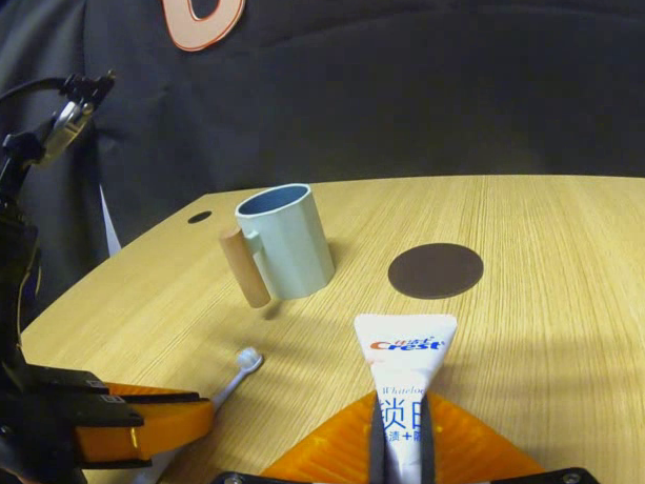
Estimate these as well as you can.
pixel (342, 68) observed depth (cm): 46
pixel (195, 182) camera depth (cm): 81
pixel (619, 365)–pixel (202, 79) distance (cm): 80
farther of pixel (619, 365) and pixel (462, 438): pixel (619, 365)
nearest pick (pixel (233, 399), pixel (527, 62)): pixel (233, 399)
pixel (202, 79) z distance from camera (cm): 60
